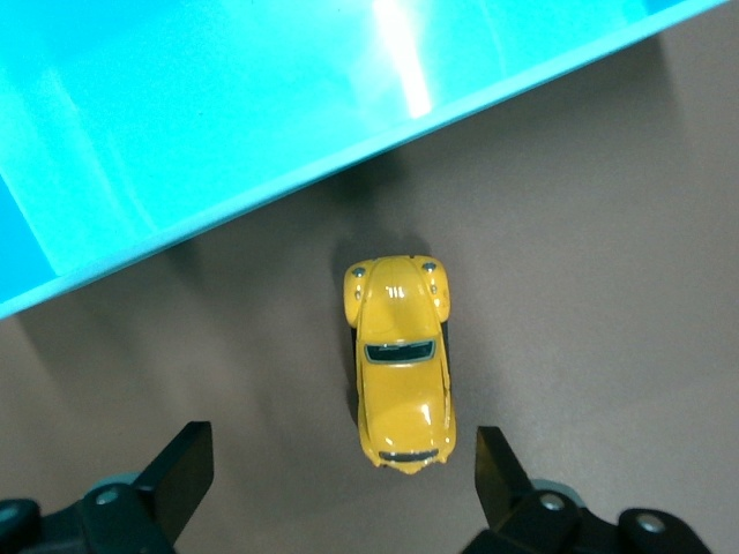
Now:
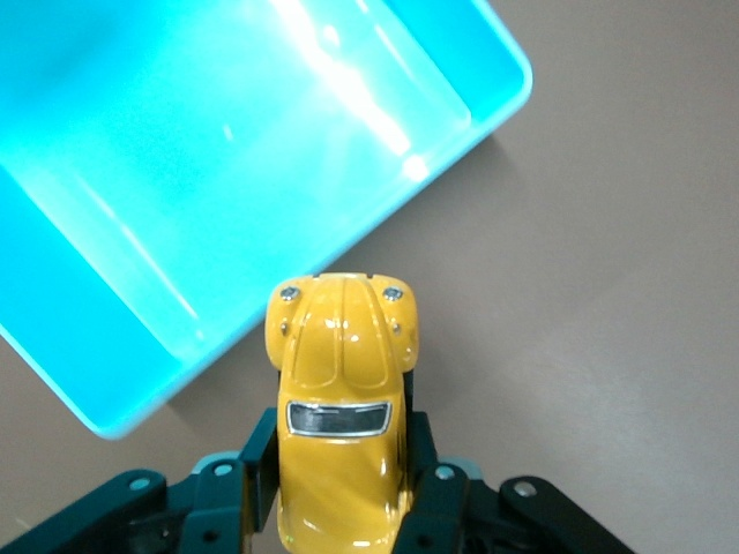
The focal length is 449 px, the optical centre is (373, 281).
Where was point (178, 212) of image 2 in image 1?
[122, 42]
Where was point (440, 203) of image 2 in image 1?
[548, 156]
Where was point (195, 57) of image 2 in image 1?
out of view
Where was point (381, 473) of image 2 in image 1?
moved
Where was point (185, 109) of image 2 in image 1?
out of view
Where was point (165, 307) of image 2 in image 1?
[63, 193]
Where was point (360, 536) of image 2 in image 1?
moved
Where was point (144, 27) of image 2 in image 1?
out of view
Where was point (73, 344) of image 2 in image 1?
out of view
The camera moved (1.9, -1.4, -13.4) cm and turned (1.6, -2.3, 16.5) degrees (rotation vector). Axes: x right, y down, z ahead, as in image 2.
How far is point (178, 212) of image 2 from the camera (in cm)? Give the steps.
Match in image 1: (122, 42)
Lens distortion: small
With the camera's turn undone = (122, 42) rotated by (-1.6, 2.3, -16.5) degrees = (95, 138)
Parallax in x = 95 − 178 = -83 px
Pixels from centre = 95 − 373 = -278 px
Depth = (focal length × move right − pixels from centre × move ahead) / parallax = (449 × 1.9 − (-278) × (-13.4)) / (-83) = (853.1 − 3725.2) / (-83) = -2872.1 / (-83) = 34.6 cm
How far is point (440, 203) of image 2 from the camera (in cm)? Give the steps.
Match in image 1: (548, 156)
Lens distortion: small
With the camera's turn undone = (548, 156) rotated by (-1.6, 2.3, -16.5) degrees = (526, 120)
Parallax in x = 526 − 440 = 86 px
Pixels from centre = 526 − 373 = 153 px
Depth = (focal length × move right − pixels from centre × move ahead) / parallax = (449 × 1.9 − 153 × (-13.4)) / 86 = (853.1 − (-2050.2)) / 86 = 2903.3 / 86 = 33.8 cm
